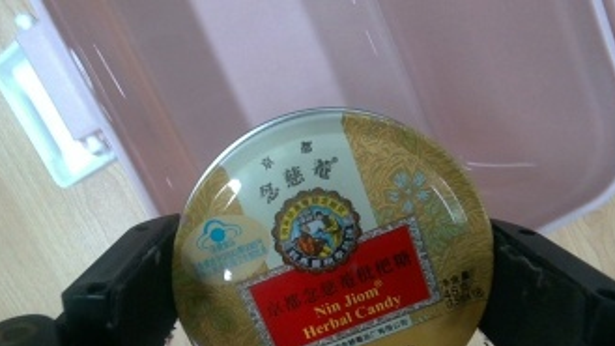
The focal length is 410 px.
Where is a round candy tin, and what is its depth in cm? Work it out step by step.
Position in the image: (333, 262)
Edge pixels: (176, 262), (492, 262)
Span in the image = 492 − 176 = 316 px
Real span ≈ 6.5 cm
Distance from the camera = focal length × real span ÷ span in the image = 410 × 6.5 ÷ 316 = 8.4 cm
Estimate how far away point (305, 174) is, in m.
0.08
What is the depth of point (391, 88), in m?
0.25
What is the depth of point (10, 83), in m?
0.13
